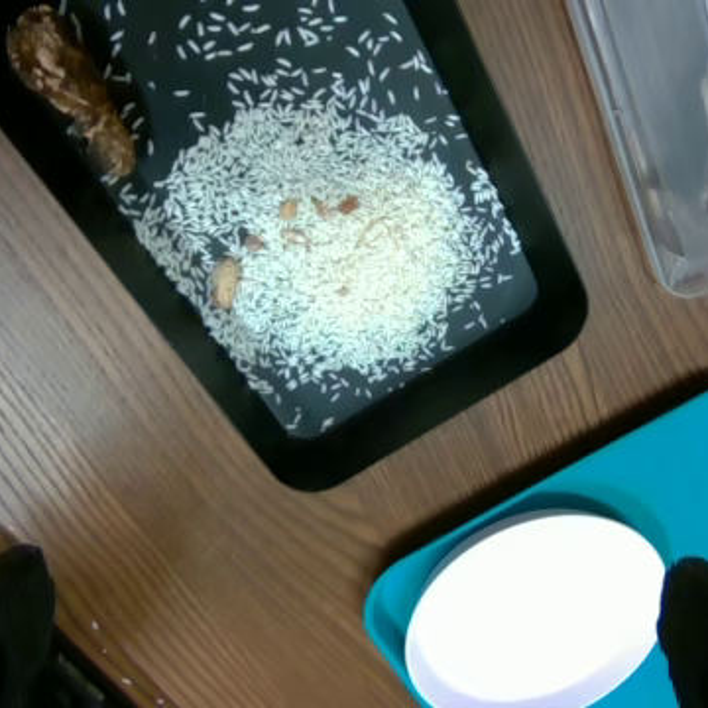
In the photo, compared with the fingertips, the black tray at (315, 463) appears higher.
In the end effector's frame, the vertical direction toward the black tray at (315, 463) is down.
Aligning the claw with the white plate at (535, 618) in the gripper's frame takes 12.4 cm right and 29.3 cm down.
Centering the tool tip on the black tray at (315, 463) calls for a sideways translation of 2.6 cm left.
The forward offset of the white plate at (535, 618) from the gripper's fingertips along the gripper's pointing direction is 25.3 cm.
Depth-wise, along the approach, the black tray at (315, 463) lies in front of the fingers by 23.5 cm.
